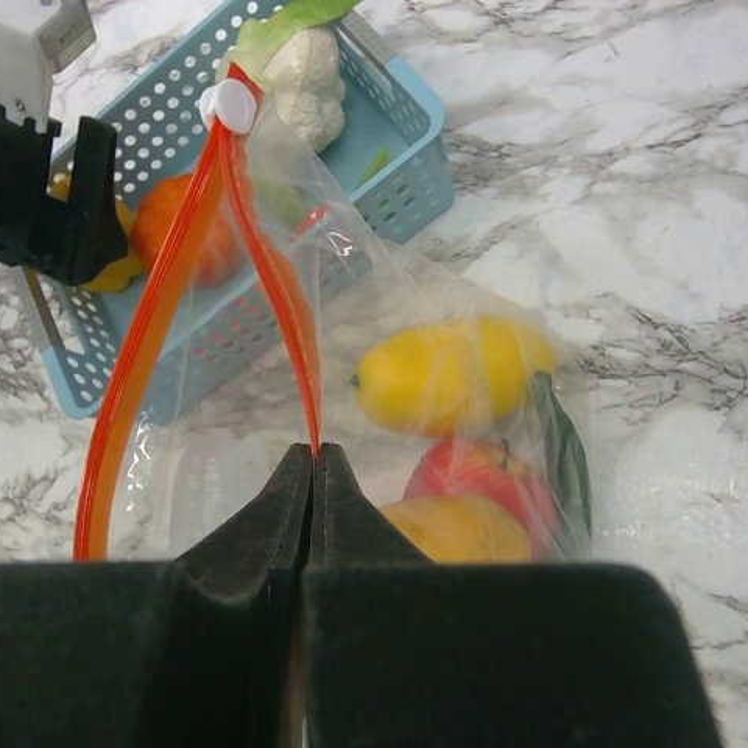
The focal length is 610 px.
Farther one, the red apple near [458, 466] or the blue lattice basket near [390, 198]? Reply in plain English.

It would be the blue lattice basket.

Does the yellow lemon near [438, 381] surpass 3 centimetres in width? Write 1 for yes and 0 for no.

1

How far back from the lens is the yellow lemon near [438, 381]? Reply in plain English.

Estimated at 30 centimetres.

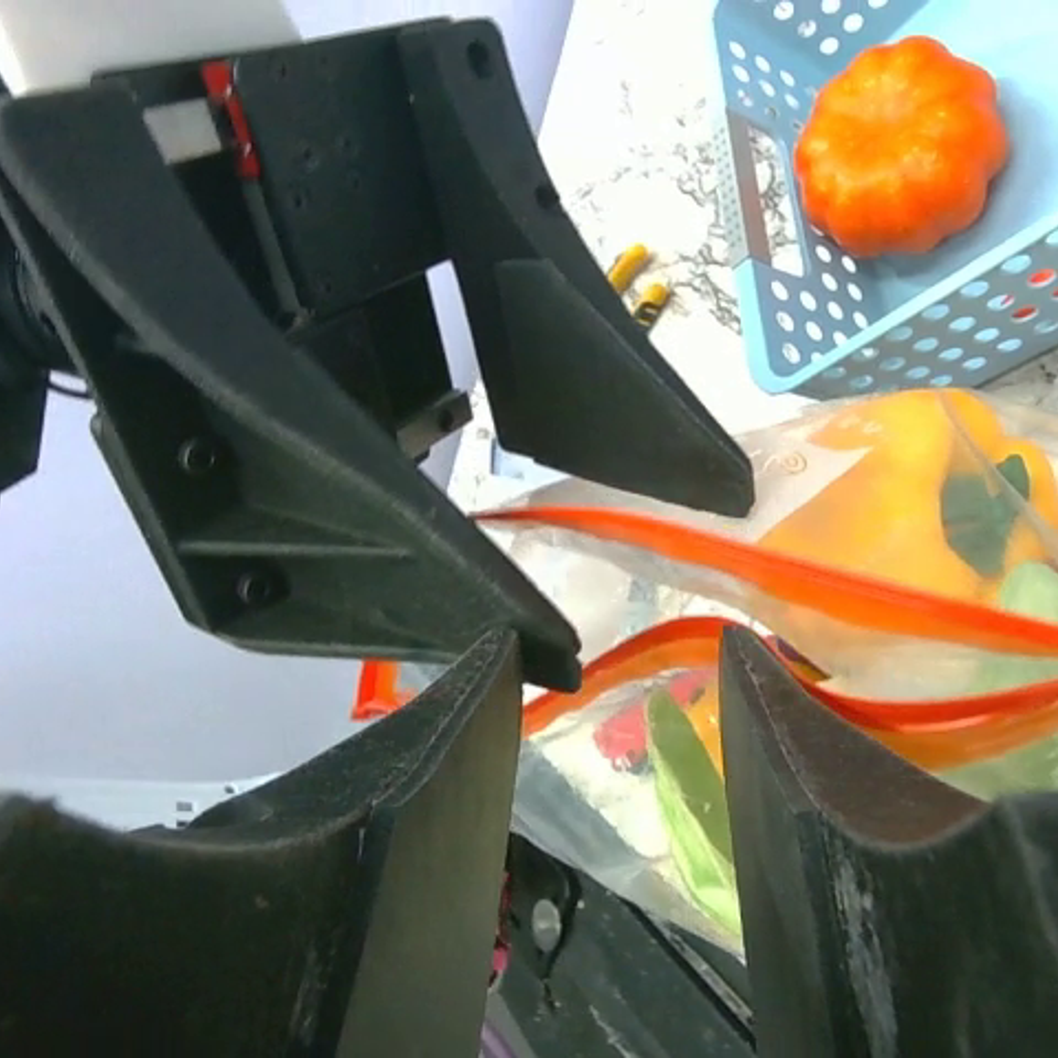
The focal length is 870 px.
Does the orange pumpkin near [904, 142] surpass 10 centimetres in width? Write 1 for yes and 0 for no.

0

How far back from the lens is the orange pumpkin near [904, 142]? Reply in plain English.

Estimated at 33 centimetres.

